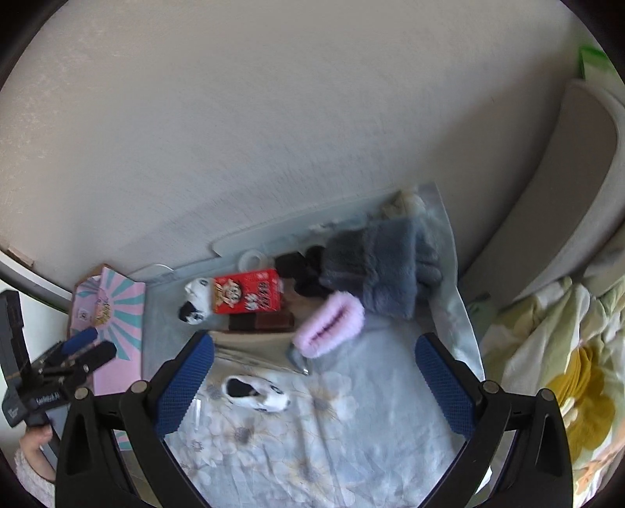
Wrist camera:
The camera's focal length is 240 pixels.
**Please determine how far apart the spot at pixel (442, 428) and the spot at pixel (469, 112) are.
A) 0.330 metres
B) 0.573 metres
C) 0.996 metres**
A

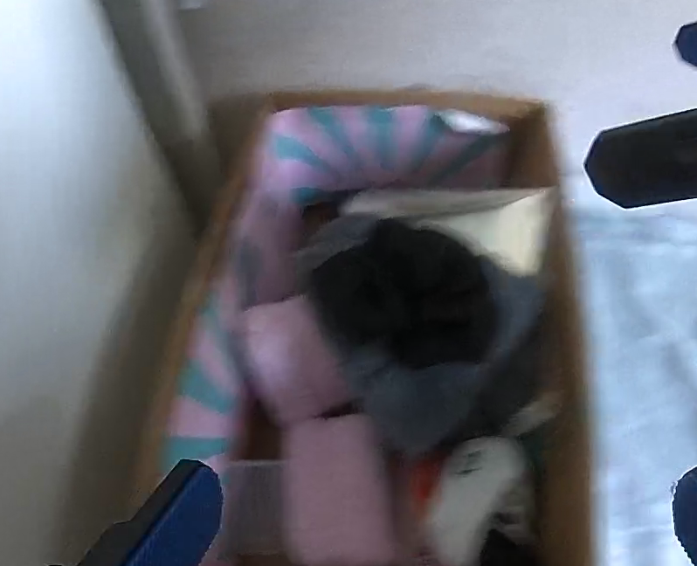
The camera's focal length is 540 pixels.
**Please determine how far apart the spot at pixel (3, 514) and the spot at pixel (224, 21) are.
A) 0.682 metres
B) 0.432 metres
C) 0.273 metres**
C

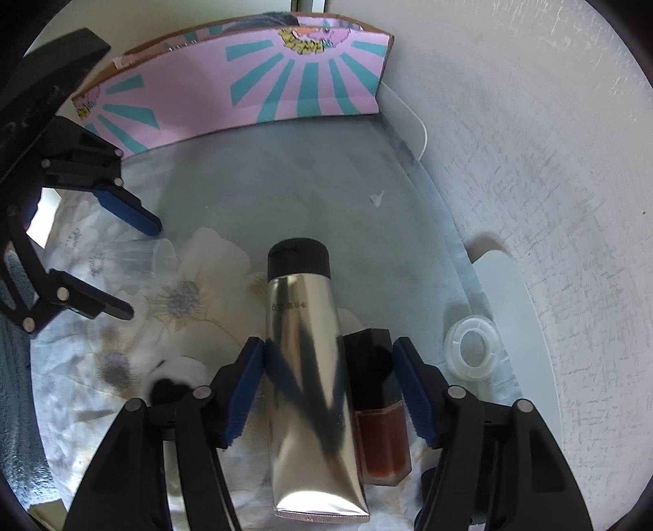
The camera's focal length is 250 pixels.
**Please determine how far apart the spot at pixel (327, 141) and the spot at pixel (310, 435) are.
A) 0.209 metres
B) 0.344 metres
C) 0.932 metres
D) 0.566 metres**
A

